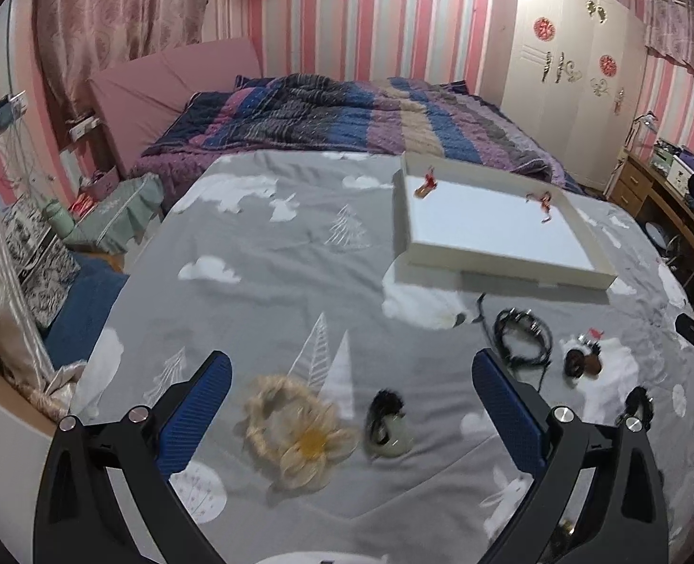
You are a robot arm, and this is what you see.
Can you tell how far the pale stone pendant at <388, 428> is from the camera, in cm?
20.0 cm
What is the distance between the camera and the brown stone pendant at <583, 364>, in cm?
22.1 cm
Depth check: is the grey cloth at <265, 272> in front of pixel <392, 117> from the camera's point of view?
yes
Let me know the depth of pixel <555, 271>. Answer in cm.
30.0 cm
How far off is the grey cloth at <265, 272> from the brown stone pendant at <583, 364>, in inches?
13.9 in
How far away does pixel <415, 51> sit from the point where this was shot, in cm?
206.4 cm
